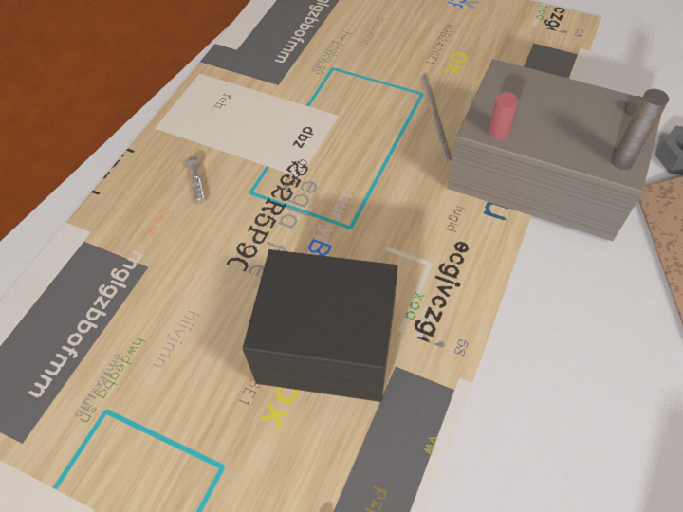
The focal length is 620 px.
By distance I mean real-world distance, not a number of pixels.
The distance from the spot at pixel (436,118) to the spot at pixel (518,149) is 8.2 centimeters.
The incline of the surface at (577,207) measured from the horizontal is 90°.
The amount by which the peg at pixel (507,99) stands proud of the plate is 2.2 centimeters.
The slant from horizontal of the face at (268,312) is 0°.
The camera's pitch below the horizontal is 57°.
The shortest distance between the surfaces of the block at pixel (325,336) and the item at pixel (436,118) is 10.3 centimeters.
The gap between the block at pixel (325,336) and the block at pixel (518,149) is 8.4 centimeters.
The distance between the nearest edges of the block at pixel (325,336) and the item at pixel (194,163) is 7.4 centimeters.
